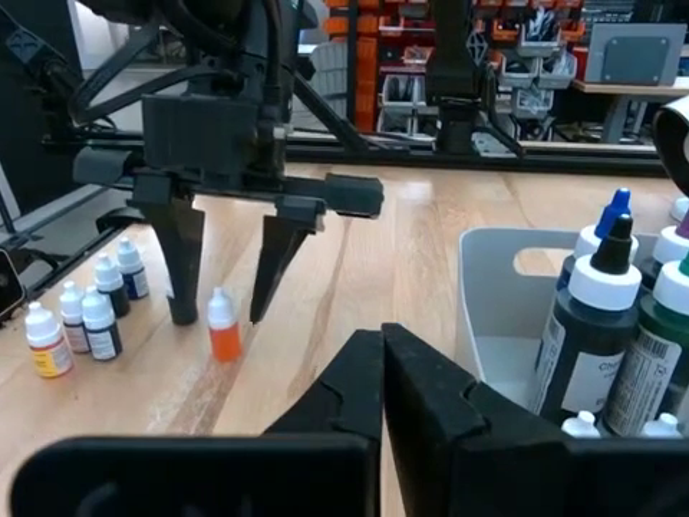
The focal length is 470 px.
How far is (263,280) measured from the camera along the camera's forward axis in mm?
279

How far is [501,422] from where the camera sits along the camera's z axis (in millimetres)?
62

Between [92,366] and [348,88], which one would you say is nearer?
[92,366]

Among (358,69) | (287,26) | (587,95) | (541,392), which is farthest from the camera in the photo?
(358,69)

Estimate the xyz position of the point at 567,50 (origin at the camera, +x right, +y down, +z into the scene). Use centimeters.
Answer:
(94.4, -87.8, 198.9)

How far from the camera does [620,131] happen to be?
2.199m

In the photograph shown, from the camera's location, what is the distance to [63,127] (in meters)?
0.699

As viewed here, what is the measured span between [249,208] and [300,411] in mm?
480

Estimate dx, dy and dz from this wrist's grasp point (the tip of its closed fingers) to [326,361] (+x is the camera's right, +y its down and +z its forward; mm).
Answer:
(-20, 47, 192)

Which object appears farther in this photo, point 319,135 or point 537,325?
point 319,135

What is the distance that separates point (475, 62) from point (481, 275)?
395 mm

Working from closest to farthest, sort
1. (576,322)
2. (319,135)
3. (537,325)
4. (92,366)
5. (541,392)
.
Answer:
1. (576,322)
2. (541,392)
3. (92,366)
4. (537,325)
5. (319,135)

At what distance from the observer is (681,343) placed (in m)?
0.206

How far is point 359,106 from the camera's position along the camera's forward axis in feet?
8.296

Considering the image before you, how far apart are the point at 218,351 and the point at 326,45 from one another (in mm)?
2520

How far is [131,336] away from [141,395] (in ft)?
0.208

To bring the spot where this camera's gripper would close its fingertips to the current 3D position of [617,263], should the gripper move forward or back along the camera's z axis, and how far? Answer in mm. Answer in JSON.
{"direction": "forward", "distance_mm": 95}

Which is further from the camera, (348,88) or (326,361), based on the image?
(348,88)

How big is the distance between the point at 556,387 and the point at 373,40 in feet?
8.000

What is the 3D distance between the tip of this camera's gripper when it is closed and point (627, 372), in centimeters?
17.9

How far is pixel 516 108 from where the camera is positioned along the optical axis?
6.737ft

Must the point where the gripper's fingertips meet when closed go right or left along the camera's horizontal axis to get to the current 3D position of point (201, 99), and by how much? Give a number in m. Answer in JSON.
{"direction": "left", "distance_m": 0.075}

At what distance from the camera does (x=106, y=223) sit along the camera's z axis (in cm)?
49.6

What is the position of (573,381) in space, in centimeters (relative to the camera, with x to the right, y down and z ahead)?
(11.0, 5.9, 22.5)

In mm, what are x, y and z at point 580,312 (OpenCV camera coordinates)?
(108, 25, 215)

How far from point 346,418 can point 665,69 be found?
7.910ft

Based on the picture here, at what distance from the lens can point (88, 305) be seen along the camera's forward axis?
11.12 inches
